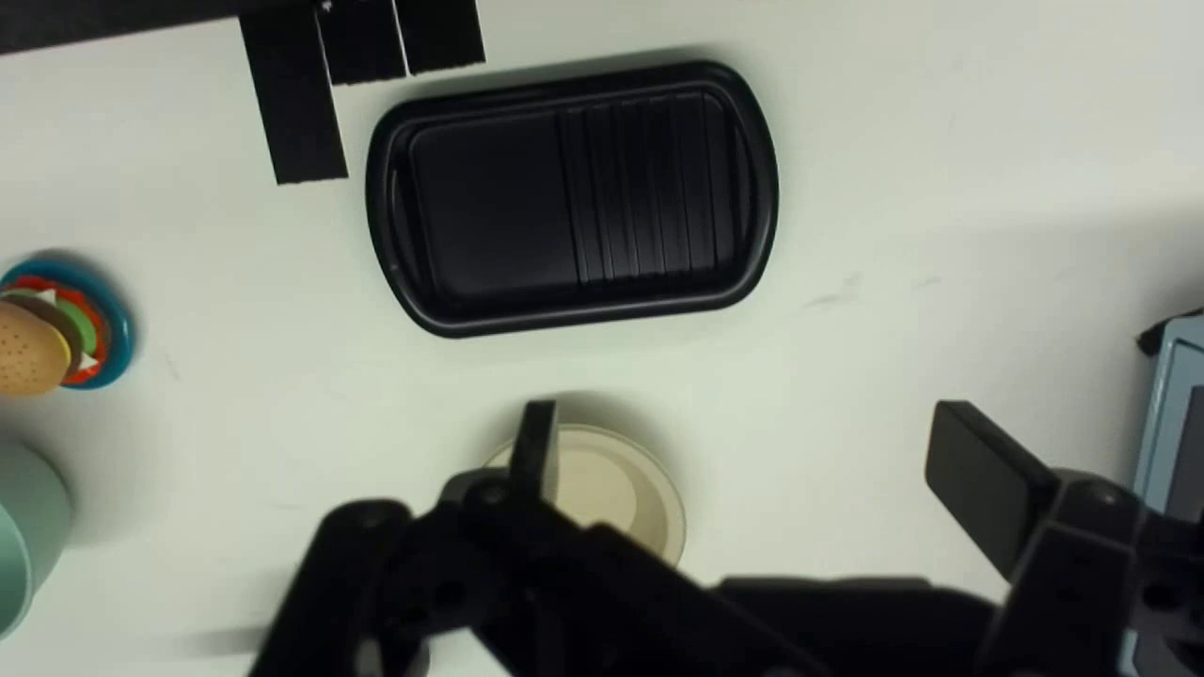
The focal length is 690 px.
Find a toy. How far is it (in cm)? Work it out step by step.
Location: (64, 318)
Edges: (66, 261), (66, 386)
Apparent span = 386 - 261 = 125 px
Real span ≈ 8.4 cm
Depth = focal length · real span / apparent span = 690 · 8.4 / 125 = 46.4 cm
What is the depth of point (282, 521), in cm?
54.3
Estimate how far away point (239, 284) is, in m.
0.47
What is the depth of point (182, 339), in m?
0.49
